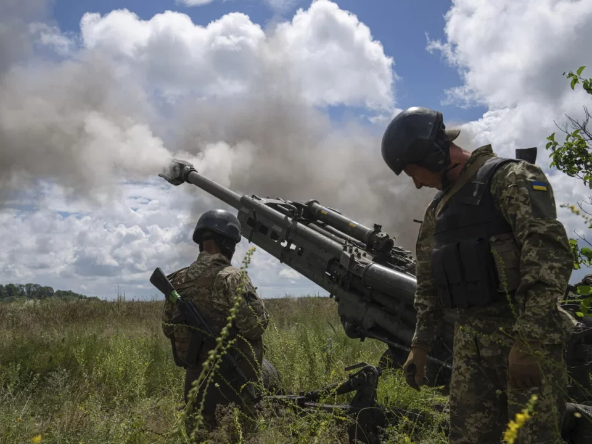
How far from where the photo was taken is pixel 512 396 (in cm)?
222

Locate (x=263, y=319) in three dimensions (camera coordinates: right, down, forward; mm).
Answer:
(-256, 769, 3959)

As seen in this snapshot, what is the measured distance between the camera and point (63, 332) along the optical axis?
8.88 m

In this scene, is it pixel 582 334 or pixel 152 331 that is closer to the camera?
pixel 582 334

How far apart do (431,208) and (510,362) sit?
1027mm

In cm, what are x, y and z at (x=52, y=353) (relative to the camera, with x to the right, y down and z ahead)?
(-351, 189, 720)

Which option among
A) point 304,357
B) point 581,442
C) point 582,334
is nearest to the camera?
point 581,442

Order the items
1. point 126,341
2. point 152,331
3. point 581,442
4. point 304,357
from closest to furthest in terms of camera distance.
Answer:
point 581,442
point 304,357
point 126,341
point 152,331

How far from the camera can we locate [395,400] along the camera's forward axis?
15.3 feet

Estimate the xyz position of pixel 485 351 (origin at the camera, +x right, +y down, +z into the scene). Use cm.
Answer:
(92, 63, 242)

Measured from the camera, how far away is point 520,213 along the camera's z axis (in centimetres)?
224

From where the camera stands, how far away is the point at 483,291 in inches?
95.5

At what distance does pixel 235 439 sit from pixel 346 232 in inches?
144

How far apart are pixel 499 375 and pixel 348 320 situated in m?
3.75

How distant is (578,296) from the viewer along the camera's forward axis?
3.64 metres

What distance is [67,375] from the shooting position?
5.37 metres

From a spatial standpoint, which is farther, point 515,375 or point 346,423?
point 346,423

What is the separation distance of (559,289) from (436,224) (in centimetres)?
73

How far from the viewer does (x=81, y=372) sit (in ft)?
22.0

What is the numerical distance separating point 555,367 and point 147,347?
6.87 meters

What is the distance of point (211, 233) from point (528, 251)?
2.77m

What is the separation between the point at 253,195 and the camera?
7660mm
